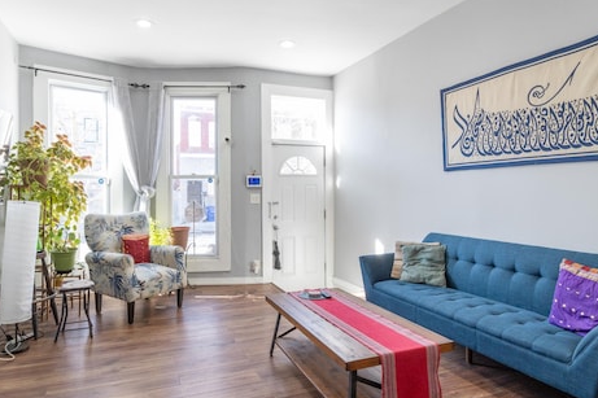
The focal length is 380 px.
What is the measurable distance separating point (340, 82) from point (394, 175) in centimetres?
169

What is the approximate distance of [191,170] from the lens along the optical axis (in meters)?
4.87

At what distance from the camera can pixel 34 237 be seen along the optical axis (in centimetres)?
280

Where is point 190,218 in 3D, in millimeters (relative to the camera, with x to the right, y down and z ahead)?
(-1423, 254, 4854)

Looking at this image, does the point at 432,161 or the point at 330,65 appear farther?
the point at 330,65

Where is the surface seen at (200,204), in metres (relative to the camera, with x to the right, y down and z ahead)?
(-1.29, 0.07, 4.88)

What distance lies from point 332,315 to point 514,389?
120 cm

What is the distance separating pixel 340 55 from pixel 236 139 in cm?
162

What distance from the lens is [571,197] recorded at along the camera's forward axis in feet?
8.55

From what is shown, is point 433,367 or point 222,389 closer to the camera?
point 433,367

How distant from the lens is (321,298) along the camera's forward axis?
276cm

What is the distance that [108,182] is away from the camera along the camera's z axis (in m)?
4.52

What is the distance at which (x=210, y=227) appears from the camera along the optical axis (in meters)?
4.90

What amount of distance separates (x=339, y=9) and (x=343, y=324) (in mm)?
2668

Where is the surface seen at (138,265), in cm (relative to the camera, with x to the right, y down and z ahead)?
(-167, 69, 382)

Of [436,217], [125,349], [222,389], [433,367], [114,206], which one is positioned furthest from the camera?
[114,206]

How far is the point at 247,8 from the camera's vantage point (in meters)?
3.33

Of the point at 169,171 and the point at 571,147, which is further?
the point at 169,171

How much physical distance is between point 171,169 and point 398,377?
3825 millimetres

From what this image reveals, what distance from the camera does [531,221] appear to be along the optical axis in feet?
9.36

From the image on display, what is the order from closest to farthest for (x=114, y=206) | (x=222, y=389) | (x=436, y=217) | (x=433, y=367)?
1. (x=433, y=367)
2. (x=222, y=389)
3. (x=436, y=217)
4. (x=114, y=206)

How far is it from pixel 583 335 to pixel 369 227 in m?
2.55

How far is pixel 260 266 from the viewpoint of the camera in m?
4.94
